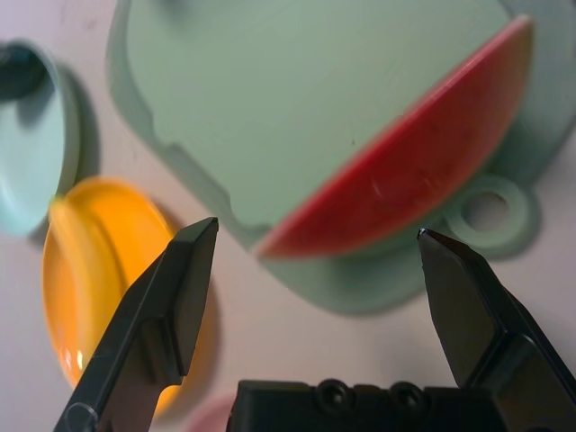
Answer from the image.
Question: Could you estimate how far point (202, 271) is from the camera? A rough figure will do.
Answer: ~11 centimetres

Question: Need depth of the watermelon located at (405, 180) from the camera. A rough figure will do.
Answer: ~14 centimetres

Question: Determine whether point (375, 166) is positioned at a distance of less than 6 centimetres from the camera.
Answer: No

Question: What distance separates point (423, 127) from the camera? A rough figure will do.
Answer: ~12 centimetres

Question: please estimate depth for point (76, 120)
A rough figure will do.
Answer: ~35 centimetres

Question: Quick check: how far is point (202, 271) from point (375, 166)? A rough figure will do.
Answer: ~7 centimetres

